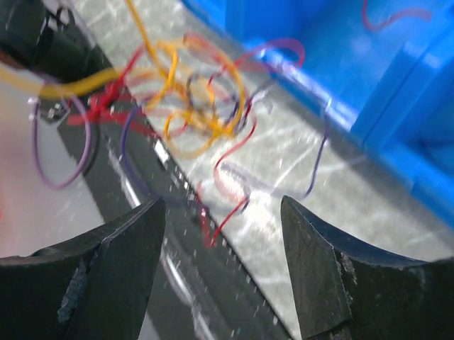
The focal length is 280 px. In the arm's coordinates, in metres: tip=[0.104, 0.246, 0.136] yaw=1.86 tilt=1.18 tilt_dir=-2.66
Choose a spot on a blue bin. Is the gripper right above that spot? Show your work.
Blue bin: pixel (381, 84)
Going straight down, the gripper lands at: (284, 220)
Offset right in the image ≈ 0.086 m
Offset up in the image ≈ 0.068 m
Image right, in the arm's axes = (cos(yaw), sin(yaw)) = (cos(1.86), sin(1.86)) = (-0.285, 0.958)
Image up, in the arm's axes = (-sin(yaw), cos(yaw)) = (-0.958, -0.285)
Move = offset right × image right + offset up × image up = 0.086 × (-0.285, 0.958) + 0.068 × (-0.958, -0.285) = (-0.090, 0.063) m
Target = tip + move = (0.104, 0.246) + (-0.090, 0.063) = (0.014, 0.309) m
Distance to move = √((-0.090)² + 0.063²) = 0.110 m
Lined up (within 0.02 m)? 0.110 ≥ 0.02, so no
